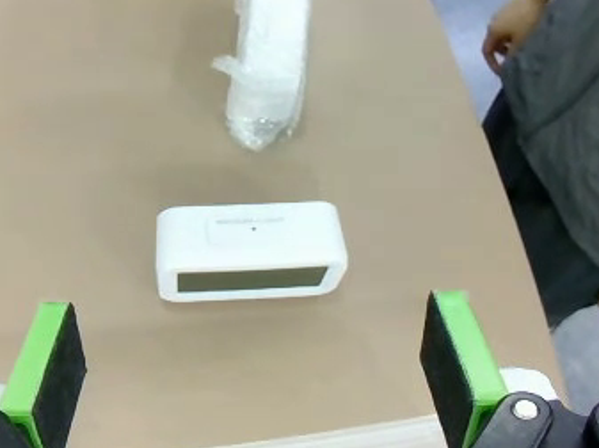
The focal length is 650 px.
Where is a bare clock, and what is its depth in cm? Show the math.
Position in the image: (253, 253)
Edges: (156, 255), (345, 248)
Size in the image = √((345 - 156)² + (255 - 248)²) = 189 px
Physical size ≈ 13.1 cm
Depth = focal length × physical size / size in the image = 650 × 13.1 / 189 = 45.1 cm
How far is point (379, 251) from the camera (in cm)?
52.6
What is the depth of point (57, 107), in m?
0.575
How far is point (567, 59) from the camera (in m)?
0.672
